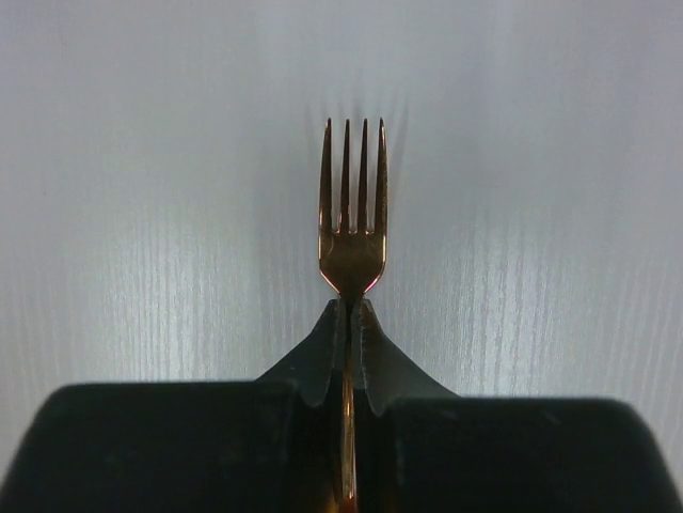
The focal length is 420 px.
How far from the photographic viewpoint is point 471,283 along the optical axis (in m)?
0.139

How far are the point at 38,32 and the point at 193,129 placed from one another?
0.054m

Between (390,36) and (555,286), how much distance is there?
0.096 meters

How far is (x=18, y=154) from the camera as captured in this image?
135 millimetres

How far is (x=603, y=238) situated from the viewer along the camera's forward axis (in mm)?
135

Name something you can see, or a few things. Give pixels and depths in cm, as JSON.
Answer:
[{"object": "copper fork", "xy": [348, 232], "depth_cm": 13.4}]

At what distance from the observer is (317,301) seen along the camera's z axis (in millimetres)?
142

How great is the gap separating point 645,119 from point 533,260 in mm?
54

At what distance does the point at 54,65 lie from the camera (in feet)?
0.422

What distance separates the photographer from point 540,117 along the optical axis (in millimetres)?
128

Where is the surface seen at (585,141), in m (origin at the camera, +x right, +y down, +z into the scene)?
(0.074, -0.036, 0.129)

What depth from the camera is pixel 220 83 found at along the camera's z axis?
12.8 centimetres

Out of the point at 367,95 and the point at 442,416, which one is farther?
the point at 367,95

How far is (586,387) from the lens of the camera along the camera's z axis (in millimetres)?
145

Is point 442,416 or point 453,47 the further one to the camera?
point 453,47

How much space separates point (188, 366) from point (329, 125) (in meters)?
0.096

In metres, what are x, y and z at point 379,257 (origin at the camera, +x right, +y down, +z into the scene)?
(0.010, 0.000, 0.135)
